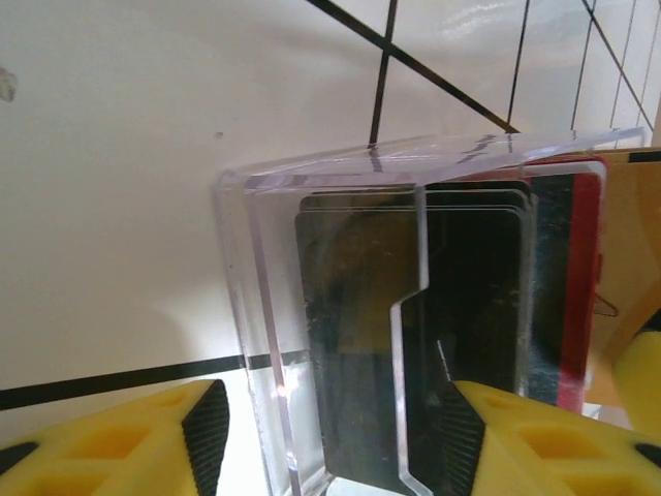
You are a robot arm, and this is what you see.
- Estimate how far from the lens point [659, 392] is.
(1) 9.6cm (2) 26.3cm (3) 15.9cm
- 1
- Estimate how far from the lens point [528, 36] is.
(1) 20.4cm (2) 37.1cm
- 1
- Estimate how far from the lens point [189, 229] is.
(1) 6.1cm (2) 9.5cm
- 2
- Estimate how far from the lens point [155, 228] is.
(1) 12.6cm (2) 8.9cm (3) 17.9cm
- 2
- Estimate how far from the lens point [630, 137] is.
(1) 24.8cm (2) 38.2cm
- 2
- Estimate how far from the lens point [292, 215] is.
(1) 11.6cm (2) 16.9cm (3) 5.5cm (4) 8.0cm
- 1
